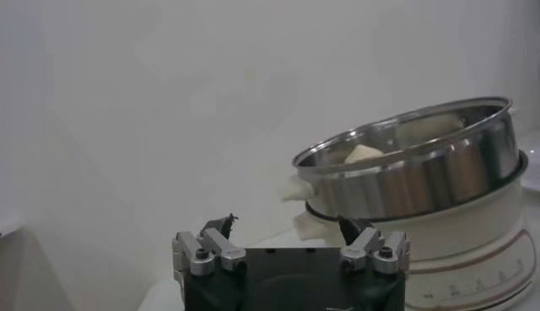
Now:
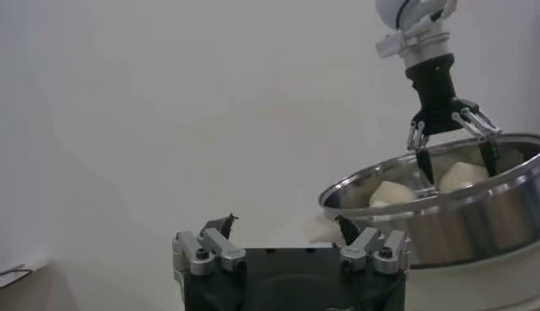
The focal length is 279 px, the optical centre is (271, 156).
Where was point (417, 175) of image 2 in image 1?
[390, 141]
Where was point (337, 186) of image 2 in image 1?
[313, 150]
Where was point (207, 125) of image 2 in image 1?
[183, 89]
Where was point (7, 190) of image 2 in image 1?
out of view
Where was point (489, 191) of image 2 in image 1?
[451, 146]
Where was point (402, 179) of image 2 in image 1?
[375, 143]
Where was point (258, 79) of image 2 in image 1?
[237, 42]
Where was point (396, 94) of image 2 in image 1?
[376, 62]
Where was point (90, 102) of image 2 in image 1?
[56, 61]
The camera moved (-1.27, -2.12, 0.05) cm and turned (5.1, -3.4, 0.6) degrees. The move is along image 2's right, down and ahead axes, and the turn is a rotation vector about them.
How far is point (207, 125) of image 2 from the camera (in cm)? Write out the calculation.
In image 1: (183, 89)
Lens distortion: small
With the camera's turn undone = (183, 89) rotated by (-5.1, 3.4, -0.6) degrees = (202, 116)
Shift in y = 116 - 125 = -9 px, too small to triangulate
Estimated depth ≈ 67.8 cm
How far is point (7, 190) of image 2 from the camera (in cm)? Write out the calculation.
In image 1: out of view, so can't triangulate
Estimated depth ≈ 63.7 cm
